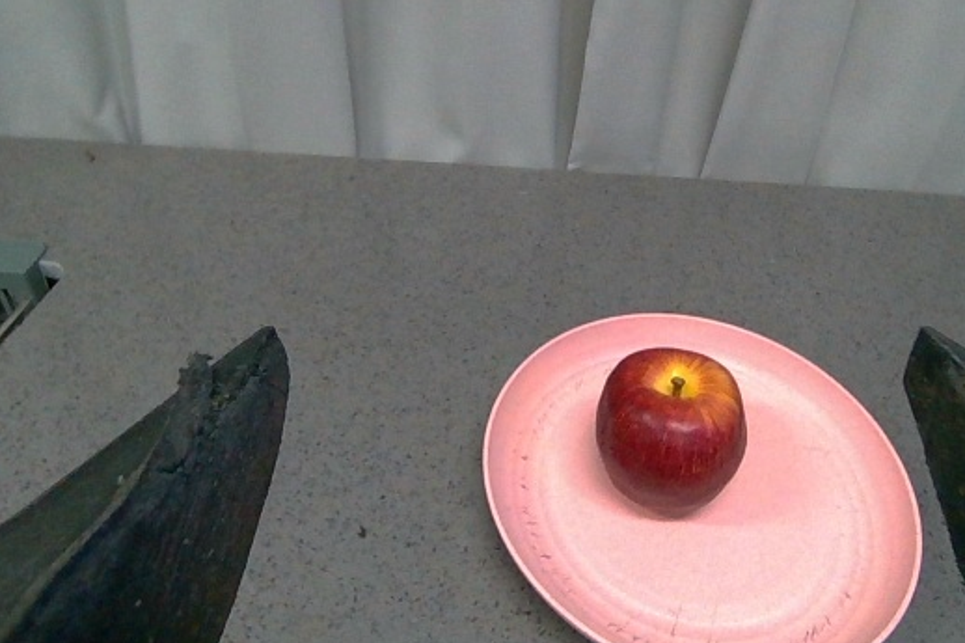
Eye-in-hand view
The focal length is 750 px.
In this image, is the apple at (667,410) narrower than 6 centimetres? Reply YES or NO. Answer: NO.
